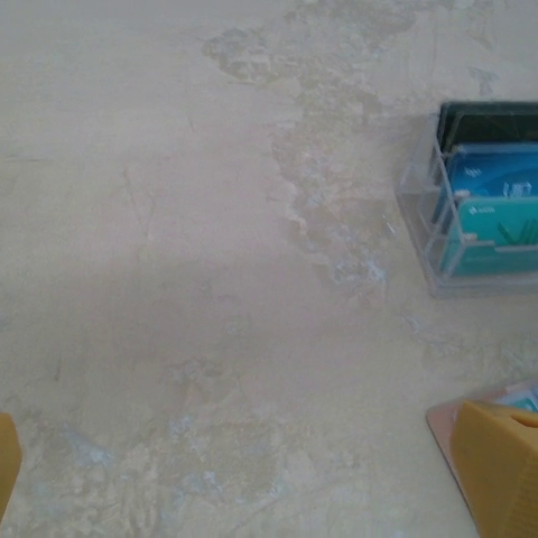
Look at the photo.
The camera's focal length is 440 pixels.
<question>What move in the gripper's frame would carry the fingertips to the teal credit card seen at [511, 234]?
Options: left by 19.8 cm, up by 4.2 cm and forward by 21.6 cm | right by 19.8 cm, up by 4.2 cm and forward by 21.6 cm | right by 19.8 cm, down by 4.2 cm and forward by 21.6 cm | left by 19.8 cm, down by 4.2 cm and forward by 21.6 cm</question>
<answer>right by 19.8 cm, down by 4.2 cm and forward by 21.6 cm</answer>
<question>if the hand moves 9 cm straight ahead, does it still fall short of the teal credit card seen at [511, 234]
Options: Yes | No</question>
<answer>Yes</answer>
